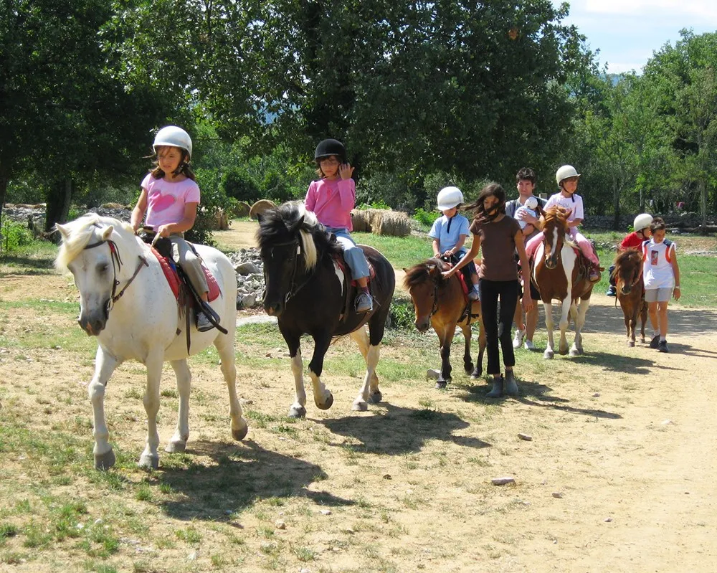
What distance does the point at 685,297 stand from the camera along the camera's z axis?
21688 mm

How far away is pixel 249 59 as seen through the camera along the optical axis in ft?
57.2

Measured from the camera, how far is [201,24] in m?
17.7

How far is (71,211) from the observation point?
49.0 meters

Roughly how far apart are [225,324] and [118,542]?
291 centimetres

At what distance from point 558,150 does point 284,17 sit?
6.71 metres

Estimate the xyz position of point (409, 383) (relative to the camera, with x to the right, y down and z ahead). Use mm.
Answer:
(638, 1222, 10438)

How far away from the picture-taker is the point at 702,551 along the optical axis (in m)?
5.10

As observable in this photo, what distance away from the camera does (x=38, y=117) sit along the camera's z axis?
950 inches

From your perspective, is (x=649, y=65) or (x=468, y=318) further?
(x=649, y=65)

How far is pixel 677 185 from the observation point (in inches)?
2008

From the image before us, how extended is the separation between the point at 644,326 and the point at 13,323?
417 inches

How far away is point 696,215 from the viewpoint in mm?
52625

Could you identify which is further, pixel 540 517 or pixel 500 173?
pixel 500 173

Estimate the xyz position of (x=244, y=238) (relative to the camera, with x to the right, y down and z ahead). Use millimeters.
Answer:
(-4626, -1943, 33438)

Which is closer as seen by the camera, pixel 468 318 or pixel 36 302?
pixel 468 318

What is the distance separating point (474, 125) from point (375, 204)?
32100 mm

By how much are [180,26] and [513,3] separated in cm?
714

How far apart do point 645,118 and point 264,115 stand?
38.6 metres

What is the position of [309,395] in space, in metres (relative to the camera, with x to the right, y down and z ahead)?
(-0.56, 1.24, 9.41)

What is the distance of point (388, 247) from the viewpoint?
3105cm

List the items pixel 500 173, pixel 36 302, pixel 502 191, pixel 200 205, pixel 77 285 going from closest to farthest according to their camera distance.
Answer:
pixel 77 285, pixel 502 191, pixel 36 302, pixel 500 173, pixel 200 205

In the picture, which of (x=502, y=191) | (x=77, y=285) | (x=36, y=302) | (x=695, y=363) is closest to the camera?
(x=77, y=285)
